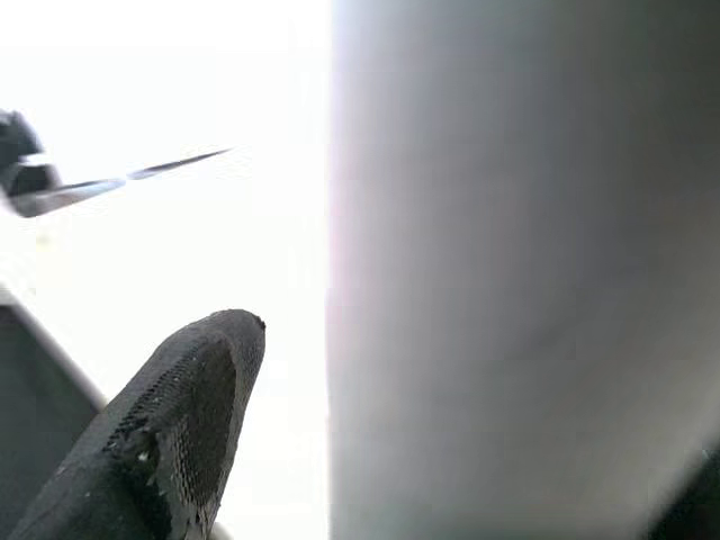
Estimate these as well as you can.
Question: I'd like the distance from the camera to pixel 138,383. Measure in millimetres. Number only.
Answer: 64

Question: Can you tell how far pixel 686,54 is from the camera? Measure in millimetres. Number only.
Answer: 114

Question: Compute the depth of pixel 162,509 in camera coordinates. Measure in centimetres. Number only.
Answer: 5.8

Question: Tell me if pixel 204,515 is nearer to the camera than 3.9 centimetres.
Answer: no

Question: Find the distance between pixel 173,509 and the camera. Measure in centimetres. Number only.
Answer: 6.0

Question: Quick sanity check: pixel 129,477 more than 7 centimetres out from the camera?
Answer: no

